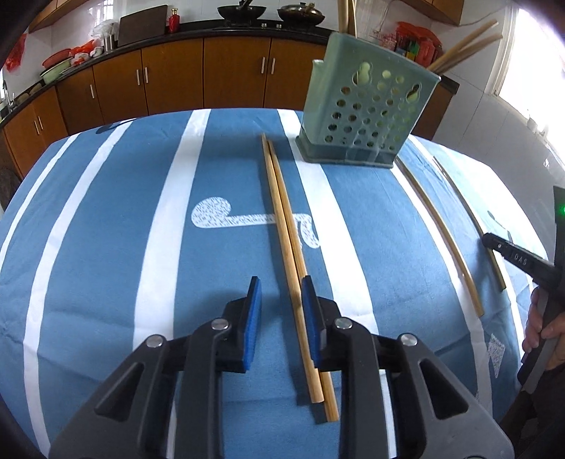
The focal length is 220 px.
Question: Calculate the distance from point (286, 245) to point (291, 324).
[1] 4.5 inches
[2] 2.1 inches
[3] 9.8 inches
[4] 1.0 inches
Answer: 2

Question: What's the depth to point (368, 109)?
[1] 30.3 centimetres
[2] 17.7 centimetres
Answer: 2

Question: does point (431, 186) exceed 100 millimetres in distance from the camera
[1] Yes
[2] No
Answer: 1

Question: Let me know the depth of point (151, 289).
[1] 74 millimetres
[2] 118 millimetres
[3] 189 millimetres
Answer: 2

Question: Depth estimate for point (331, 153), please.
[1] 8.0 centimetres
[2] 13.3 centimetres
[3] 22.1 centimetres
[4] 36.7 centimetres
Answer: 3

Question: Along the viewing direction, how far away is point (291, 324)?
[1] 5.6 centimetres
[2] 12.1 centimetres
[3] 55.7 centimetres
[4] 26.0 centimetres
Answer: 2

